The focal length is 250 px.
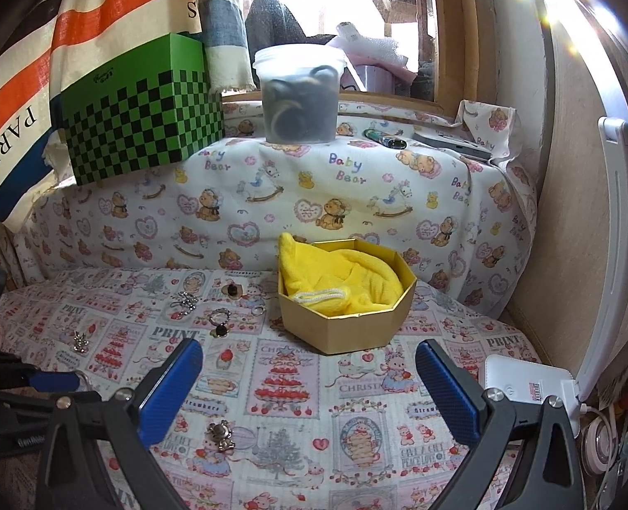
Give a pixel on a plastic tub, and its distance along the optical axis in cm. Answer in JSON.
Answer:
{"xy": [299, 100], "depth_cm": 20.9}

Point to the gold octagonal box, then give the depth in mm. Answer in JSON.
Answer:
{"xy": [349, 331], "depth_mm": 180}

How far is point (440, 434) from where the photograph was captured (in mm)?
128

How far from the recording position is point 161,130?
183 mm

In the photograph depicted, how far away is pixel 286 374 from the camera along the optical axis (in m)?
0.179

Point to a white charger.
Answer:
(526, 389)

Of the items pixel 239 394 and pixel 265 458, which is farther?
pixel 239 394

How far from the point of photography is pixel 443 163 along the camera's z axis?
220mm

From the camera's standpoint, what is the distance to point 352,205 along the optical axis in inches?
9.78

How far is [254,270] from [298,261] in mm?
89

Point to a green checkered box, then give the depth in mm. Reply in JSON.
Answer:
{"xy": [142, 109], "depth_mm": 167}

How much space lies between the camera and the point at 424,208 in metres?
0.242

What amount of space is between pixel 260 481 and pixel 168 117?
0.290 m

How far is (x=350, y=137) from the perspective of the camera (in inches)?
10.90

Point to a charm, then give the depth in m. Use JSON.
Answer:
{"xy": [221, 435], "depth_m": 0.130}

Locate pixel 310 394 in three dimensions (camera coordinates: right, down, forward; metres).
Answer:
(-0.002, 0.102, 0.165)

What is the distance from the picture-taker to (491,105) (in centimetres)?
22.7

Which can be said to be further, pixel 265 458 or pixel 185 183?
pixel 185 183

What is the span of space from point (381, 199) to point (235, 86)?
0.201 metres

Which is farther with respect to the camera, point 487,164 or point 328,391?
point 487,164

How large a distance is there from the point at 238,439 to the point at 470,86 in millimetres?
505

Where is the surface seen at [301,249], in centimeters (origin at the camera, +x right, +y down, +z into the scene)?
(-1.2, -0.6, 24.2)
